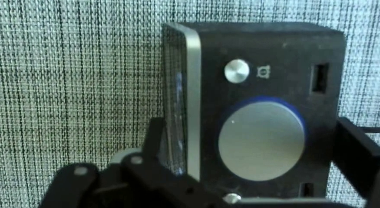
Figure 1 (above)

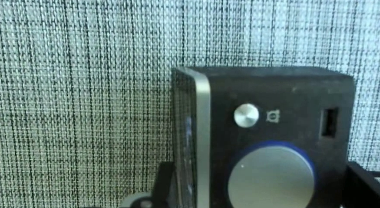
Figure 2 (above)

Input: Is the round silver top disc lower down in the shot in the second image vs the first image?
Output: Yes.
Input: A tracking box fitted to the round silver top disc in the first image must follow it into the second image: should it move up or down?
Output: Down.
